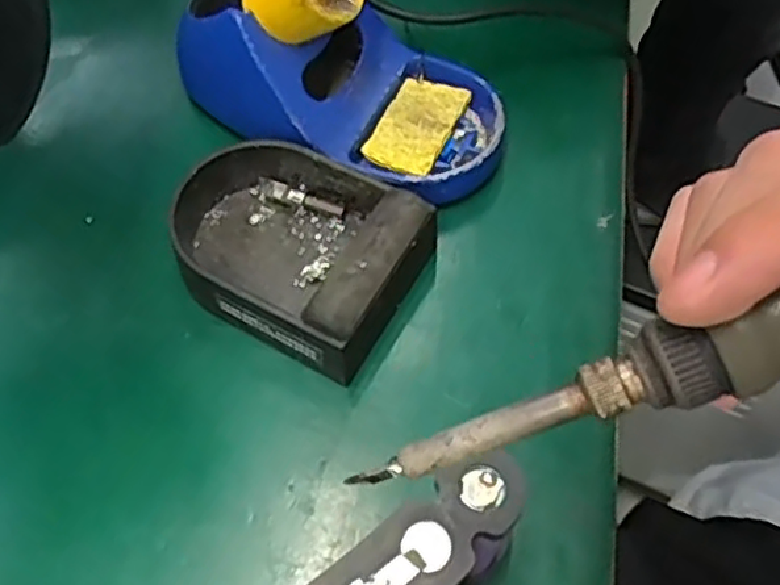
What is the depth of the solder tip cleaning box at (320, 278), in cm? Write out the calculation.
Edges: (184, 182), (403, 302)
Physical size ≈ 10.3 cm
Size in pixels = sqrt((403 - 184)^2 + (302 - 182)^2) = 250 px
Focal length ≈ 820 px
Depth = focal length * physical size / size in pixels = 820 * 10.3 / 250 = 33.8 cm
